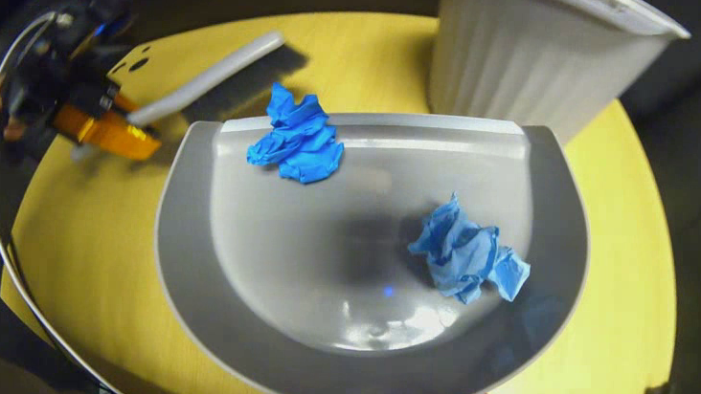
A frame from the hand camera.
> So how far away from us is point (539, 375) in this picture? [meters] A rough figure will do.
about 0.18 m
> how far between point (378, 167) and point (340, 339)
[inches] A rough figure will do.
about 4 in
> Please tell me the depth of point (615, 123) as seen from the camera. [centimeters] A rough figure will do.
about 31 cm
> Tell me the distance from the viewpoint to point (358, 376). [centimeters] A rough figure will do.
about 11 cm
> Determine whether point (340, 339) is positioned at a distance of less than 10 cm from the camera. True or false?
false
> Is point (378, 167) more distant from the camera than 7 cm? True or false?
true
